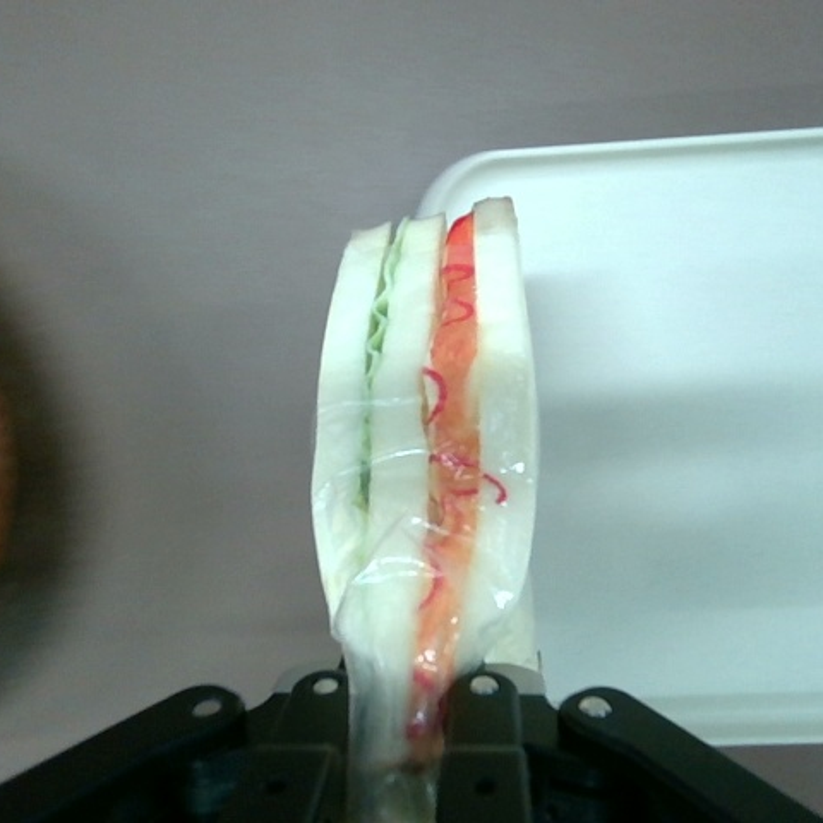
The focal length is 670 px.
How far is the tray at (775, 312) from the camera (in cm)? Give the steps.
Actual size ≈ 27.1 cm
Opposite edges: (718, 138), (731, 743)
Size in the image = sqrt((731 - 718)^2 + (743 - 138)^2) = 605 px
Depth = focal length * actual size / size in the image = 670 * 27.1 / 605 = 30.0 cm
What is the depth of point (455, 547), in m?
0.128
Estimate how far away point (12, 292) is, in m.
0.294
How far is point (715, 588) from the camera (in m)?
0.300
